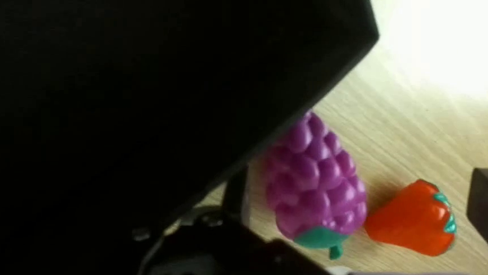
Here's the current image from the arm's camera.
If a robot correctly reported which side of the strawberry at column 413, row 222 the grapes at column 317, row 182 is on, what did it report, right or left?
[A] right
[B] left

[B]

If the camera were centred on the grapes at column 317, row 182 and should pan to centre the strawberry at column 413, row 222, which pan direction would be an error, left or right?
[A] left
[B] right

[A]

